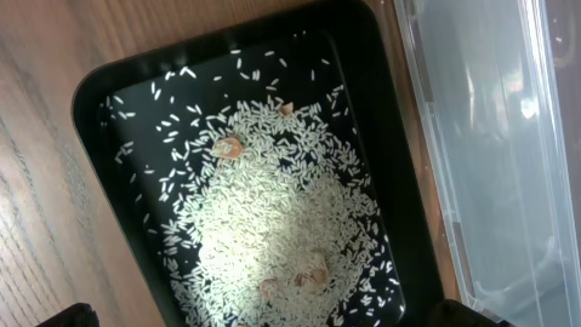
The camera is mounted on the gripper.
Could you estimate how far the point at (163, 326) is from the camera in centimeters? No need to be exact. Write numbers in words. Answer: twenty-six centimetres
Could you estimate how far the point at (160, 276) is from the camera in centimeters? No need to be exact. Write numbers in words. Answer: twenty-five centimetres
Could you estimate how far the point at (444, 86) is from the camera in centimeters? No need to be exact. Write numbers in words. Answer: thirty-three centimetres
